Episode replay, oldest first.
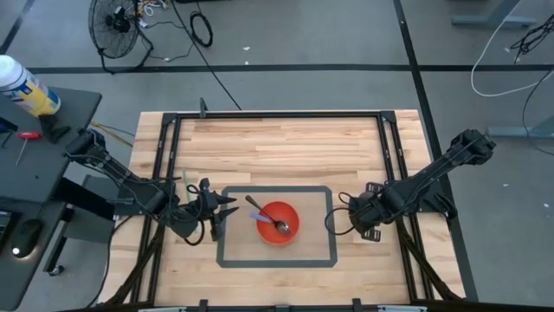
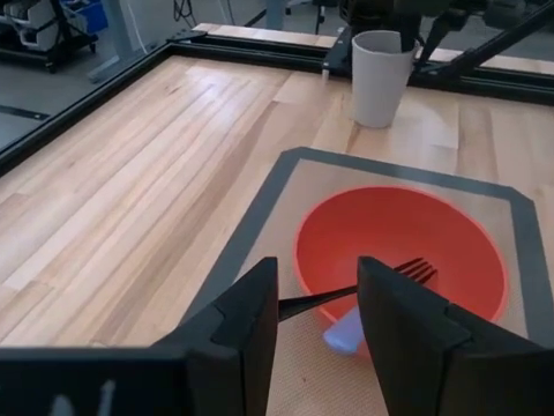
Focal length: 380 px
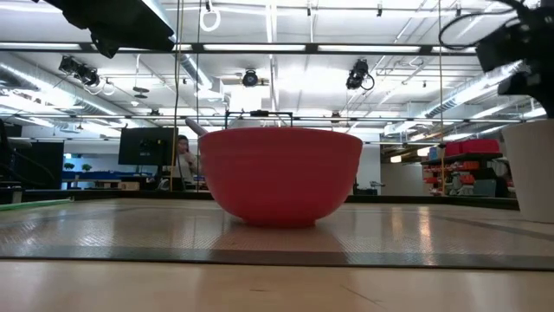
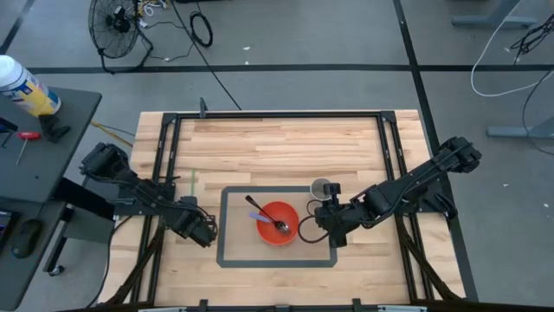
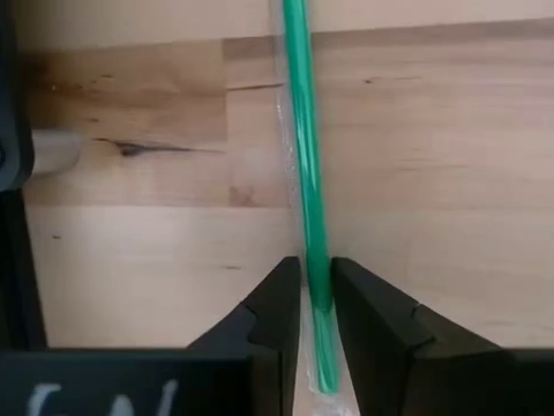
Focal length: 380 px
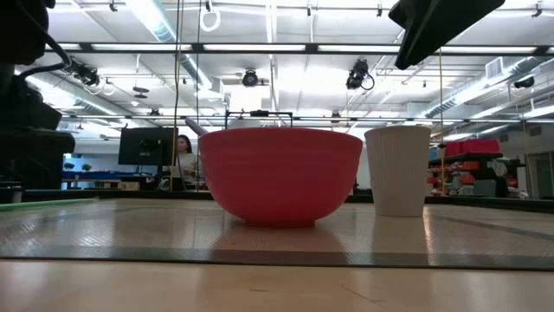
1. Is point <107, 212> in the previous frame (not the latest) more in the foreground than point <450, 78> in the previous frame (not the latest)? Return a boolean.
false
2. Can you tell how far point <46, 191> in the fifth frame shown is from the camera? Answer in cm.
approximately 12.2 cm
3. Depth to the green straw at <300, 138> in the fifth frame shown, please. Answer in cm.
approximately 9.7 cm
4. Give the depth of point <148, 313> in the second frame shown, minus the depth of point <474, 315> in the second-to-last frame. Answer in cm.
21.7 cm
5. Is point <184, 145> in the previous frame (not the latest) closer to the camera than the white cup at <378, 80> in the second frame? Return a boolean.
true
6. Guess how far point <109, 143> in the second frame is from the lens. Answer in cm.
approximately 51.0 cm
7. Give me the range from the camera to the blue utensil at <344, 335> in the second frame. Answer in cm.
approximately 19.8 cm
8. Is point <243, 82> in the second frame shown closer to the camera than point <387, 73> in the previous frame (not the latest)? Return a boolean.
false
